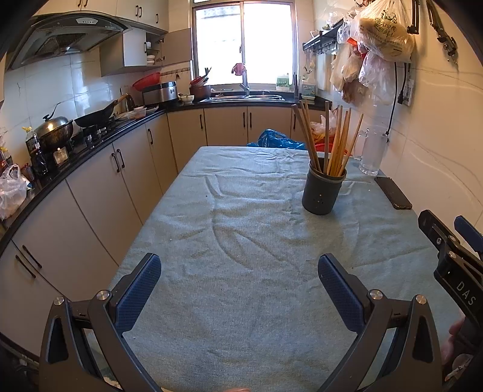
What's the distance from my viewpoint to point (x=333, y=247)?
a) 17.0 cm
b) 30.4 cm
b) 30.4 cm

Where along the depth axis is the pale green cloth near (x=241, y=241), counting from the camera?
a) 49.7 cm
b) 32.4 cm
b) 32.4 cm

how far between the pale green cloth near (x=241, y=241) and point (x=389, y=271)
a) 13.5 cm
b) 29.0 cm
b) 29.0 cm

Which is the far one, point (x=139, y=73) or point (x=297, y=288)?
a) point (x=297, y=288)
b) point (x=139, y=73)
b) point (x=139, y=73)

Find the distance between point (x=177, y=107) and the camera.
a) 275.3 cm
b) 73.5 cm
c) 532.7 cm
d) 142.3 cm
d) 142.3 cm

distance from point (x=139, y=73) to point (x=297, y=288)?
a) 65.9 cm
b) 237.9 cm
c) 125.2 cm
b) 237.9 cm

